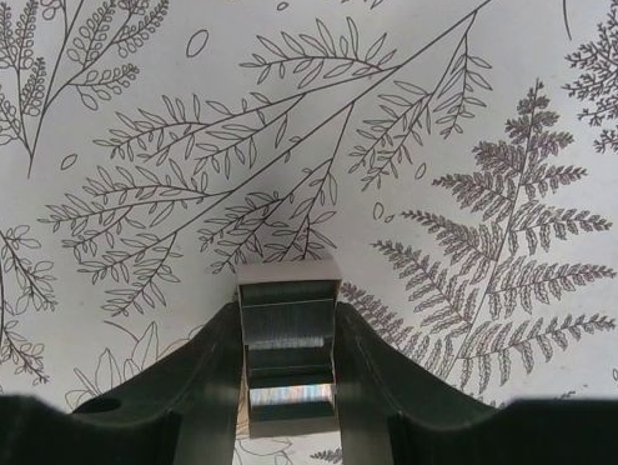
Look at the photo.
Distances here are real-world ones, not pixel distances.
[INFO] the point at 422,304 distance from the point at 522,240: 3.7 centimeters
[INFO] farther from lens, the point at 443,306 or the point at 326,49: the point at 443,306
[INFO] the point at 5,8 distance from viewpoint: 12.0 centimeters
